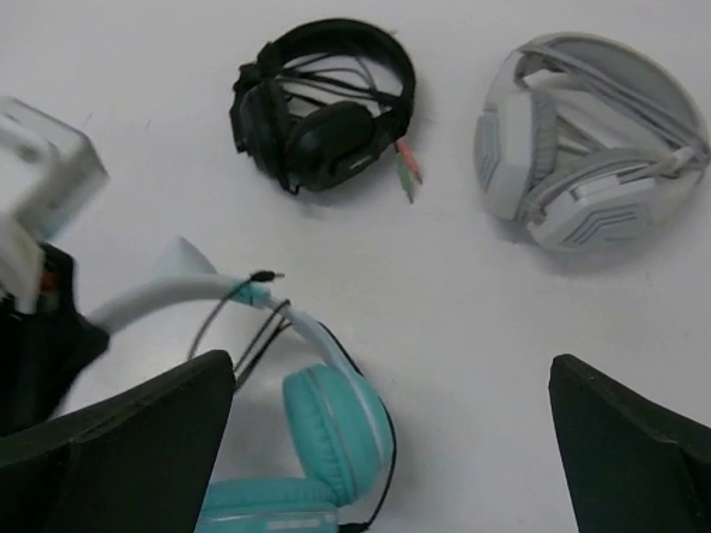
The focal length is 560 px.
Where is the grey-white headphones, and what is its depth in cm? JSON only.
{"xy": [587, 121], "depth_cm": 52.1}
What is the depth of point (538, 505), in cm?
41.1
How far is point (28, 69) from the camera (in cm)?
57.5
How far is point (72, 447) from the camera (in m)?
0.082
